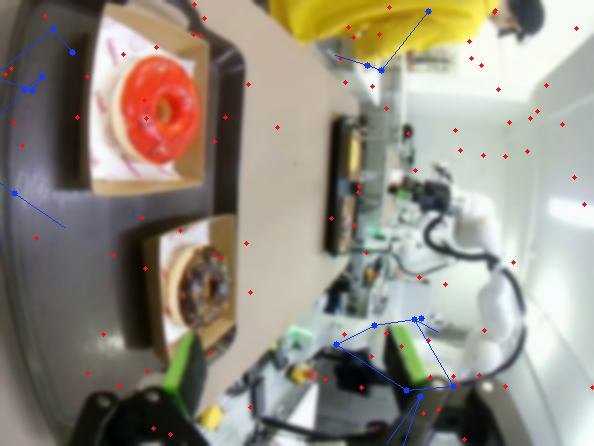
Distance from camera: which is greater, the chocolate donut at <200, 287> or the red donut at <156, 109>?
The chocolate donut
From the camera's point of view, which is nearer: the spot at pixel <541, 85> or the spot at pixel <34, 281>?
The spot at pixel <34, 281>
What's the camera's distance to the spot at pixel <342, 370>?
~330.0 cm
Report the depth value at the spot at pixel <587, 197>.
~209.8 cm
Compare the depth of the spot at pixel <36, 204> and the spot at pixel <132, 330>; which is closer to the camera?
The spot at pixel <36, 204>
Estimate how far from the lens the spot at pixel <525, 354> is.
~281.8 cm
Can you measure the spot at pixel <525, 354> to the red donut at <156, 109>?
~391.3 cm
